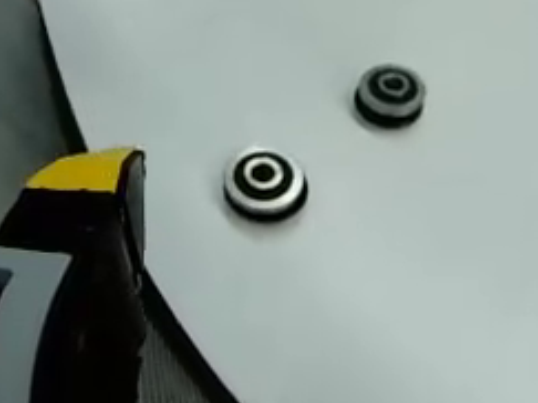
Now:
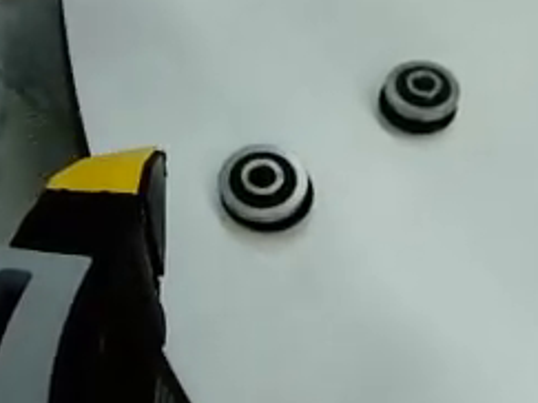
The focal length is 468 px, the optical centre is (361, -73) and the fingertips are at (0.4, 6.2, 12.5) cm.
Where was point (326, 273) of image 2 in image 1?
[324, 262]
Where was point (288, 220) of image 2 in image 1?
[287, 212]
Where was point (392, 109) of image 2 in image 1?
[367, 107]
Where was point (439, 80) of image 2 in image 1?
[407, 81]
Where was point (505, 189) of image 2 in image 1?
[476, 175]
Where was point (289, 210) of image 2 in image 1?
[287, 203]
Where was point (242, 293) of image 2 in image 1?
[252, 279]
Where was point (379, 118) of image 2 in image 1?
[355, 116]
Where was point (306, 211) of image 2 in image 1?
[302, 204]
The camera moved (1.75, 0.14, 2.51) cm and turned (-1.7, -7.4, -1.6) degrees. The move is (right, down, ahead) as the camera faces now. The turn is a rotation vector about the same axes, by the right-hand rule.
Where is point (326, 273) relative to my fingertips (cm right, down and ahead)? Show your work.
Match in image 1: (324, 262)
Lens distortion: large, but it has little effect on this depth
With the camera's turn undone = (324, 262) rotated by (1.7, 7.4, 1.6) degrees = (376, 240)
Disparity in x = 376 - 326 = 50 px
Pixels from centre = 376 - 361 = 15 px
Depth = (focal length · move right - pixels from centre · move ahead) / disparity = (468 · 1.75 - 15 · 2.51) / 50 = (819 - 37.65) / 50 = 781.35 / 50 = 15.6 cm
Right of the camera ≈ -1.5 cm
Down from the camera ≈ 14.4 cm
From the fingertips = (right, down, depth) - fingertips = (-1.5, 14.4, 15.6) - (0.4, 6.2, 12.5) = (-1.9, 8.2, 3.1) cm
Would the fingertips close on that exact spot? no
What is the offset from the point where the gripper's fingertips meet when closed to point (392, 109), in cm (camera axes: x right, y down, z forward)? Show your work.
Match in image 1: (367, 107)
Lens distortion: too large to triangulate
Depth ≈ 23.6 cm
Right of the camera ≈ 1.7 cm
Down from the camera ≈ 9.7 cm
From the fingertips = (right, down, depth) - fingertips = (1.7, 9.7, 23.6) - (0.4, 6.2, 12.5) = (1.3, 3.5, 11.1) cm
Would the fingertips close on that exact spot? no
